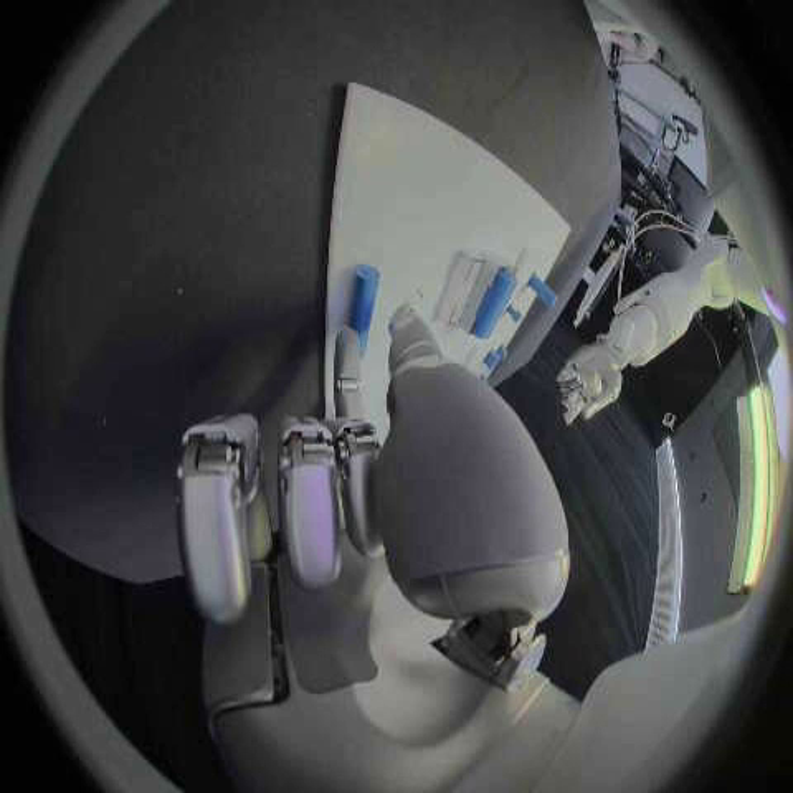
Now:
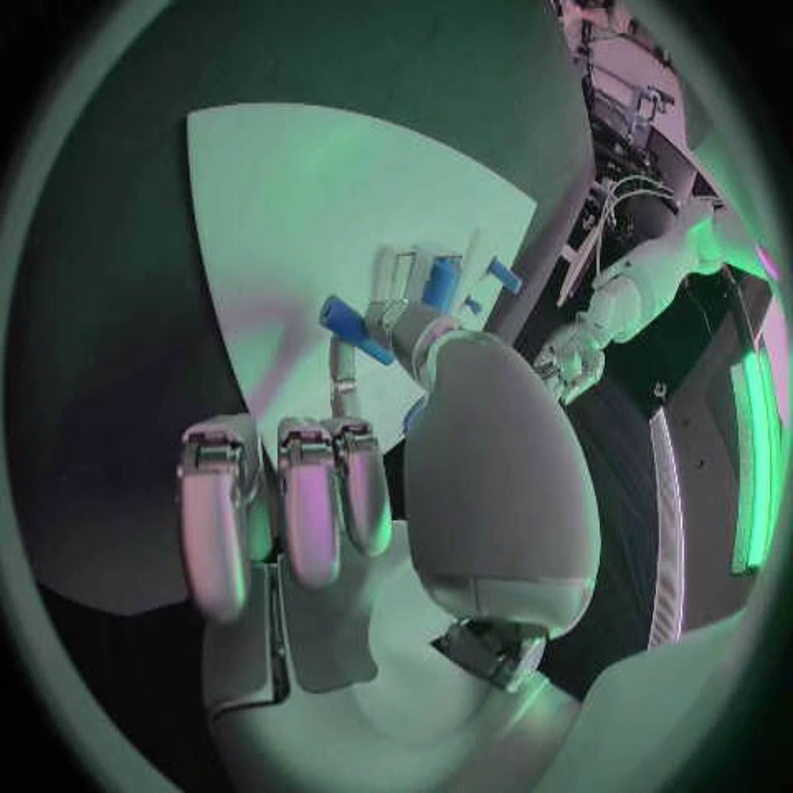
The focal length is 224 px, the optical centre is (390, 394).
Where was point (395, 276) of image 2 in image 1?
[468, 278]
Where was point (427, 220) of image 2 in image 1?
[493, 234]
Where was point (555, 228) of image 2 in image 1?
[582, 250]
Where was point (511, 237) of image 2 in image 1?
[548, 256]
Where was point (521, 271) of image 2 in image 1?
[555, 288]
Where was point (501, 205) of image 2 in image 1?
[545, 228]
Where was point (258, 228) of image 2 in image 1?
[380, 209]
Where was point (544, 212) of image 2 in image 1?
[575, 236]
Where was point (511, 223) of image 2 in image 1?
[549, 244]
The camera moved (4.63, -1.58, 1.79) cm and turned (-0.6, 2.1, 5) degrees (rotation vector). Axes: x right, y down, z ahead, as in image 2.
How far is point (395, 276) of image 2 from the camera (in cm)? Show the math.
Match in image 1: (468, 278)
Lens distortion: too large to triangulate
Depth ~ 15.1 cm
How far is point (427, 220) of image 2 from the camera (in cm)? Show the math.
Match in image 1: (493, 234)
Lens distortion: too large to triangulate
Depth ~ 15.1 cm
